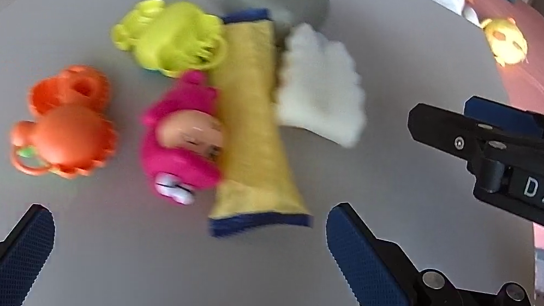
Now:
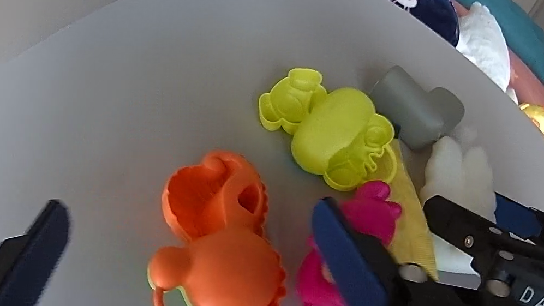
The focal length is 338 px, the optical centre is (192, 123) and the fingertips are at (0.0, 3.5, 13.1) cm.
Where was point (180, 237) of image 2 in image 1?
[40, 120]
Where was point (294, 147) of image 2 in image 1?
[136, 54]
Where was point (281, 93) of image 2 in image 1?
[132, 22]
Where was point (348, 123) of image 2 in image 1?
[169, 24]
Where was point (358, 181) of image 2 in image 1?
[188, 68]
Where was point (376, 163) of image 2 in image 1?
[210, 52]
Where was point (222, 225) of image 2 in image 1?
[62, 104]
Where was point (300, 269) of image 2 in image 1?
[142, 140]
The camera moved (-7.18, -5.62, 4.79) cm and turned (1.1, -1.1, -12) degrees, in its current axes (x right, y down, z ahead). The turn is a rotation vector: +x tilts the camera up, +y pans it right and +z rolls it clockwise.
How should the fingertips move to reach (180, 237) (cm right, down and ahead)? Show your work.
Same point in image 1: (40, 120)
Lens distortion: noticeable, but triangulation still works here
Corrected for the turn = (40, 120) rotated by (-1.1, 1.1, 12) degrees = (51, 96)
Disparity in y = 96 - 237 = -141 px
Pixels from centre = 96 - 123 = -27 px
Depth = (focal length × move down - pixels from centre × move ahead) / disparity = (338 × (-5.62) - (-27) × 4.79) / (-141) = (-1899.56 - (-129.33)) / (-141) = -1770.23 / (-141) = 12.6 cm
Right of the camera ≈ -0.5 cm
Down from the camera ≈ 4.4 cm
Offset = (right, down, depth) - fingertips = (-0.5, 4.4, 12.6) - (0.0, 3.5, 13.1) = (-0.5, 0.9, -0.5) cm
Between the fingers? yes
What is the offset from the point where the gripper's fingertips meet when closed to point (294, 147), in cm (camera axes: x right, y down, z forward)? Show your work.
Same point in image 1: (136, 54)
Lens distortion: small
Corrected for the turn = (136, 54) rotated by (-1.1, 1.1, 12) degrees = (158, 51)
Disparity in x = 158 - 294 = -136 px
Pixels from centre = 158 - 192 = -34 px
Depth = (focal length × move right - pixels from centre × move ahead) / disparity = (338 × (-7.18) - (-34) × 4.79) / (-136) = (-2426.84 - (-162.86)) / (-136) = -2263.98 / (-136) = 16.6 cm
Right of the camera ≈ 5.2 cm
Down from the camera ≈ 1.3 cm
Offset = (right, down, depth) - fingertips = (5.2, 1.3, 16.6) - (0.0, 3.5, 13.1) = (5.2, -2.2, 3.5) cm
Between the fingers? no
